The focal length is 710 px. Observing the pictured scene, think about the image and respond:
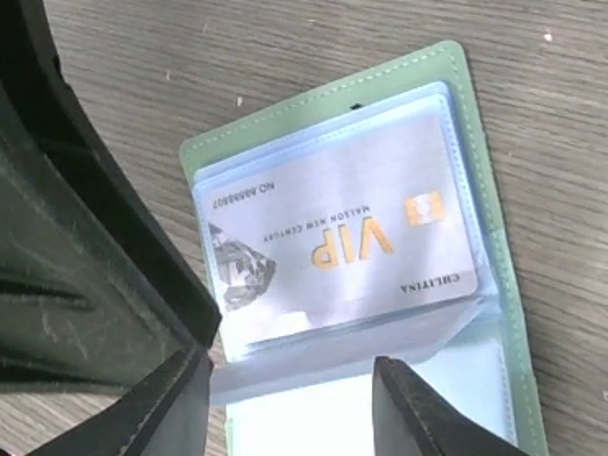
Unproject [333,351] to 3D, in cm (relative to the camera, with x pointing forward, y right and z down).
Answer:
(21.7, 0.9, 3.8)

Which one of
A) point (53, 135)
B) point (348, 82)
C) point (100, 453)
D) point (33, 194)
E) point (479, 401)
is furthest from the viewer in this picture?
point (348, 82)

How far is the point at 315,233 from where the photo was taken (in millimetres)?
225

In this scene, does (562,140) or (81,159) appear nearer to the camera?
(81,159)

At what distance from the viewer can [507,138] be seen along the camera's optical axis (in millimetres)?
209

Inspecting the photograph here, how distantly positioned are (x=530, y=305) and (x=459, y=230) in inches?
1.17

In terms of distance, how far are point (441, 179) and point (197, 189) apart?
0.285 feet

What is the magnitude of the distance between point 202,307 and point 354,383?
5.8cm

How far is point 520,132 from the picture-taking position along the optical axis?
0.207 metres

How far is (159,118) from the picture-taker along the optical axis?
27.0 centimetres

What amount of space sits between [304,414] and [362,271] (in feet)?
0.176

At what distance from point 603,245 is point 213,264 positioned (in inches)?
4.84

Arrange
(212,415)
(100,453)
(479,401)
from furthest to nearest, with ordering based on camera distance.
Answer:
(212,415) > (479,401) > (100,453)

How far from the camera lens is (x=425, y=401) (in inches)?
4.40

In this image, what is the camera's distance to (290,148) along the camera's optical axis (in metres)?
0.232

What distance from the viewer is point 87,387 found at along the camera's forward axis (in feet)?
0.548

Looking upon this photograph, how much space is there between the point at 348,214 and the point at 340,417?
0.215 ft

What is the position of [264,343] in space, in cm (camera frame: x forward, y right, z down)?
(23.2, -1.3, 3.8)

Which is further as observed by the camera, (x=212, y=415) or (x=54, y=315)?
(x=212, y=415)

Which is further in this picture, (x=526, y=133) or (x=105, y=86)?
(x=105, y=86)

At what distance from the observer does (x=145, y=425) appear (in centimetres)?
10.0

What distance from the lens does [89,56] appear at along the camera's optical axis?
0.290 m

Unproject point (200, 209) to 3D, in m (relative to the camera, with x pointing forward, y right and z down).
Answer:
(0.247, -0.036, -0.006)
